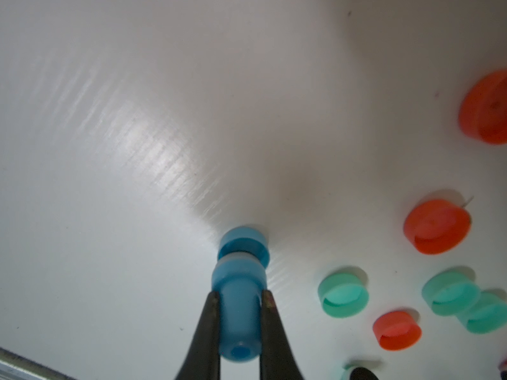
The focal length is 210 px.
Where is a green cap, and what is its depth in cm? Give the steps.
Position in the image: (341, 291)
Edges: (321, 302), (364, 287)
Span in the image = √((364 − 321)² + (302 − 287)²) = 46 px
True span ≈ 2.6 cm
Depth = focal length × true span ÷ span in the image = 210 × 2.6 ÷ 46 = 11.9 cm
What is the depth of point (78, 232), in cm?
10.5
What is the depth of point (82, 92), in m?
0.080
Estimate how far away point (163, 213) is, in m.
0.102
